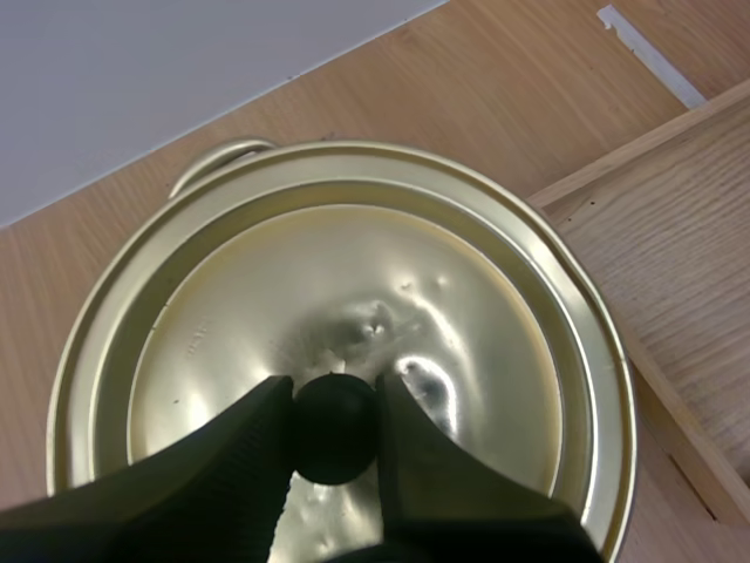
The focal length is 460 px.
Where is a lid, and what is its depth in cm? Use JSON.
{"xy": [352, 283], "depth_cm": 14.7}
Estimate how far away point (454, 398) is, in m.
0.142
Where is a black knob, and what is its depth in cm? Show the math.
Pixel: (334, 433)
Endpoints: (334, 373), (334, 485)
Size in the image = 485 - 373 = 112 px
Actual size ~ 2.8 cm
Distance = focal length * actual size / size in the image = 460 * 2.8 / 112 = 11.5 cm
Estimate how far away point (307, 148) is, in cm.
14.5
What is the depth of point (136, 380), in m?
0.143
